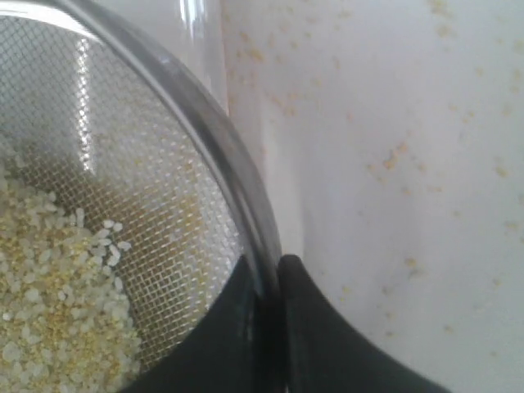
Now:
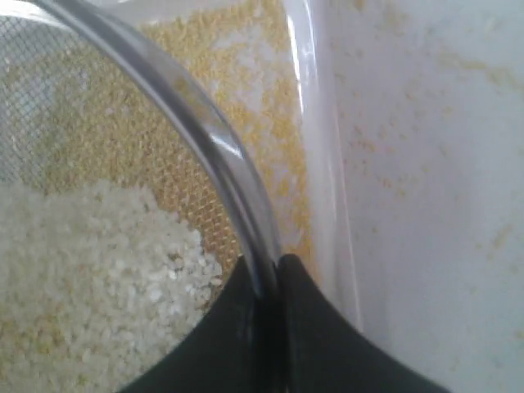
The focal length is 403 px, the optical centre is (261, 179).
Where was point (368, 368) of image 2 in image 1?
on the gripper
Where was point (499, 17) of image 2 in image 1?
out of view
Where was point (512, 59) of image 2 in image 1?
out of view
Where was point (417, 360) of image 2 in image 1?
hidden
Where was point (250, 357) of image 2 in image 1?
on the gripper
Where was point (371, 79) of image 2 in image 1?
out of view
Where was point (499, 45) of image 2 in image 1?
out of view
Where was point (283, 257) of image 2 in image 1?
on the gripper
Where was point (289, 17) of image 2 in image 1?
out of view
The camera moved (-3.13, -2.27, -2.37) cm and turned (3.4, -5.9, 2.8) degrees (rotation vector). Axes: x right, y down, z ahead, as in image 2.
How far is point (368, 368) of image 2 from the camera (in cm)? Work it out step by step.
Same point in image 1: it moves with the camera, so can't triangulate
Estimated depth: about 6.3 cm
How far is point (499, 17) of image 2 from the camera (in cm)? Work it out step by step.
Same point in image 1: out of view, so can't triangulate
Estimated depth: about 15.0 cm
